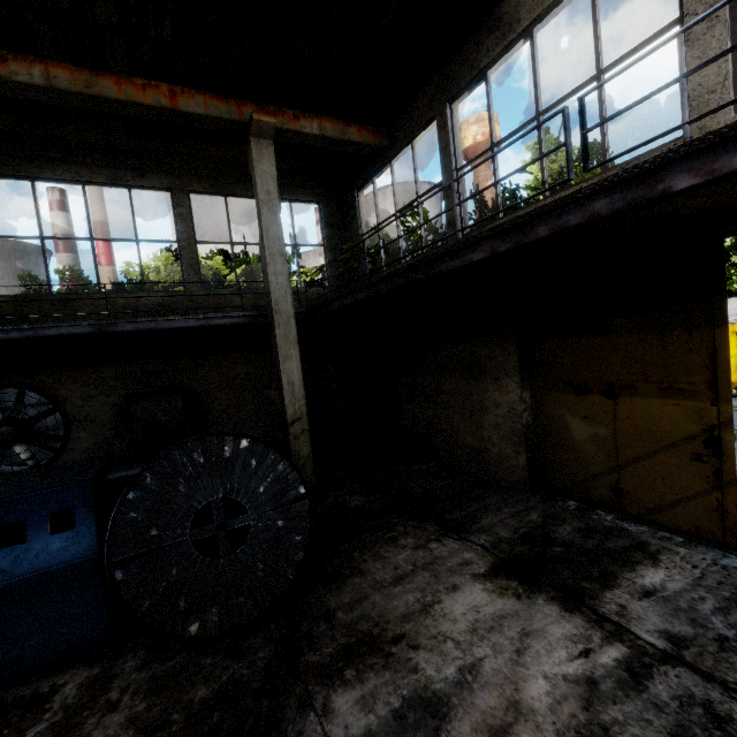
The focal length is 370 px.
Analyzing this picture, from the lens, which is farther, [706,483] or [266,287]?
[266,287]

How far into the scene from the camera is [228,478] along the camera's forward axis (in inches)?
166

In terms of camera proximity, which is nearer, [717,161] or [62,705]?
[717,161]

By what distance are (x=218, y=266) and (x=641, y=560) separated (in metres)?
14.6

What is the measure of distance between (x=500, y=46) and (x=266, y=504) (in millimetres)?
7879

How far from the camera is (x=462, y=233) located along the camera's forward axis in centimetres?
745

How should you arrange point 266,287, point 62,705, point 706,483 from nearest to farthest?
1. point 62,705
2. point 706,483
3. point 266,287

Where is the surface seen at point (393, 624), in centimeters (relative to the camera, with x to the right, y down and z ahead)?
(27, 279, 401)

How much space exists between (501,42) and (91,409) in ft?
36.4

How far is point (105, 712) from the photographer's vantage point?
3363 millimetres

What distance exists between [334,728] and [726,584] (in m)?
4.36

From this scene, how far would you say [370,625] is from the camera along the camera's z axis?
4.03m

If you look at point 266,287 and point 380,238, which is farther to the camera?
point 380,238

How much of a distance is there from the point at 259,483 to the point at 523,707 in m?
3.20

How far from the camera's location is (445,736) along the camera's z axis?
2832 mm

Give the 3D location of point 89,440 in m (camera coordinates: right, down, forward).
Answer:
(-6.58, 1.70, 8.68)

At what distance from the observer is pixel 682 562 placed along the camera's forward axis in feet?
14.7

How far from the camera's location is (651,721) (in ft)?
9.09

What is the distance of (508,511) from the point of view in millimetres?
6195

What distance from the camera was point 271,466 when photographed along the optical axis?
176 inches

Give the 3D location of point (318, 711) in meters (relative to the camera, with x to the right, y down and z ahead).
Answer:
(-0.43, 2.92, 3.14)

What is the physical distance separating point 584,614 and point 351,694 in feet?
8.19

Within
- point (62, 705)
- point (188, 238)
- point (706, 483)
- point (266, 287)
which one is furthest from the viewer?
point (188, 238)
